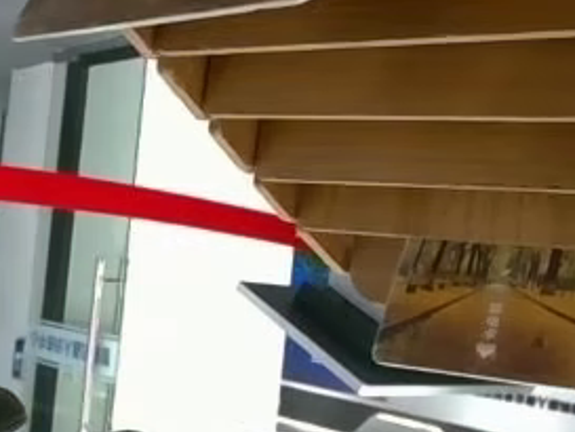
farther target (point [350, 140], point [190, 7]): point [350, 140]
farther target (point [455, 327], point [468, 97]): point [455, 327]
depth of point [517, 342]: 8.5 in
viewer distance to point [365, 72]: 7.8 in
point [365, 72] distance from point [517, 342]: 2.8 in
